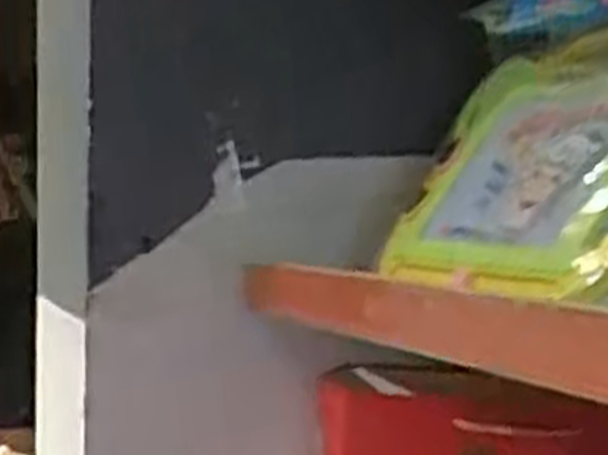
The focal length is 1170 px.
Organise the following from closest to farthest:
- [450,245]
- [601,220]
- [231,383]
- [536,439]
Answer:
1. [601,220]
2. [450,245]
3. [536,439]
4. [231,383]

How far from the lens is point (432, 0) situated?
1278mm

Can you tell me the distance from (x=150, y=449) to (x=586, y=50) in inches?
21.88

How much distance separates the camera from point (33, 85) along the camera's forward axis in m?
2.475

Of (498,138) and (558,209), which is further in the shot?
(498,138)

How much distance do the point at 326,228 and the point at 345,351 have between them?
159 millimetres

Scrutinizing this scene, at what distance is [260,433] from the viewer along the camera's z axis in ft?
3.677

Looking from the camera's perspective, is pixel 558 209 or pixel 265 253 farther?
pixel 265 253

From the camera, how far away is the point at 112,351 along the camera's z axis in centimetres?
109.4

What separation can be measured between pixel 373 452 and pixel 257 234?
0.786 feet

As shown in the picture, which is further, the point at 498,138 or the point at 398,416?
the point at 398,416

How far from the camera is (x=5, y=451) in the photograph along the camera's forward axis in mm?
1898

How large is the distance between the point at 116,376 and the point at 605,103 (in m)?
0.524

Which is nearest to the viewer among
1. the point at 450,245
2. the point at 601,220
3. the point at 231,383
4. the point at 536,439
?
the point at 601,220

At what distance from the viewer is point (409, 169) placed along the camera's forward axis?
3.779 feet

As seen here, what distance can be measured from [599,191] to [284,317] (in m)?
0.367

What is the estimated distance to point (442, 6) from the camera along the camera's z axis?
129.4 cm

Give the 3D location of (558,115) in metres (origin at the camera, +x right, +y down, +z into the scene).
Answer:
(0.191, -0.084, 0.891)

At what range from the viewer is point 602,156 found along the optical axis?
802mm

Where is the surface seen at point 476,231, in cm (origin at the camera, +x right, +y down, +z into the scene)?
(12.7, 0.3, 86.9)

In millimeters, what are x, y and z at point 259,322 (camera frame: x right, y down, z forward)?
(-41, 87, 1073)

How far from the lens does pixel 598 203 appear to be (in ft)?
2.530

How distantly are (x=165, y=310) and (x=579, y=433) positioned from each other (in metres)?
0.385
